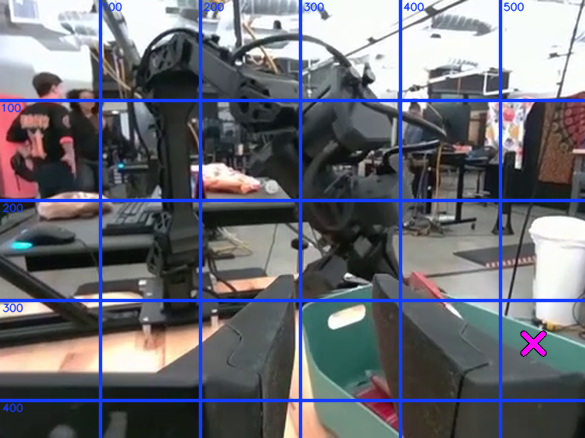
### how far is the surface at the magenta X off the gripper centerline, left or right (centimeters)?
Right: 21.5 cm

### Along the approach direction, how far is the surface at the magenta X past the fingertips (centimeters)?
21.9 cm

